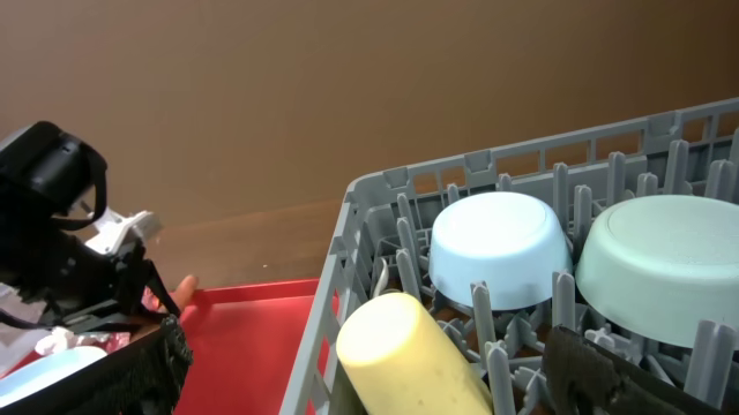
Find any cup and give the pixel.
column 404, row 352

